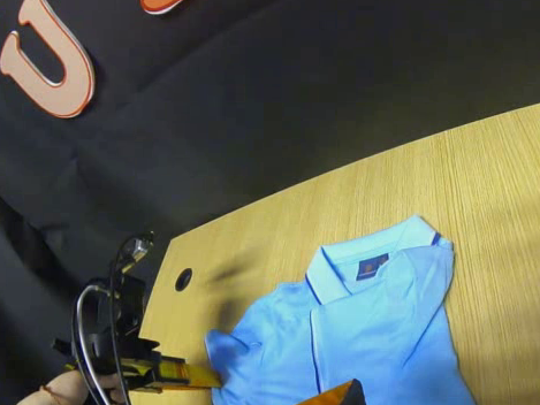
- Which of the spot at pixel (507, 343) or the spot at pixel (227, 282) is the shorter distance from the camera?
- the spot at pixel (507, 343)
- depth from camera for the spot at pixel (497, 159)
- approximately 38 centimeters
- Say the depth of the spot at pixel (491, 78).
- approximately 38 centimeters
- From where this photo was taken, how far away is the spot at pixel (272, 128)?
- approximately 53 centimeters
- What depth would a depth sensor at the camera report for the spot at pixel (319, 341)?
- approximately 37 centimeters
- Let me know the depth of the spot at pixel (331, 259).
- approximately 45 centimeters
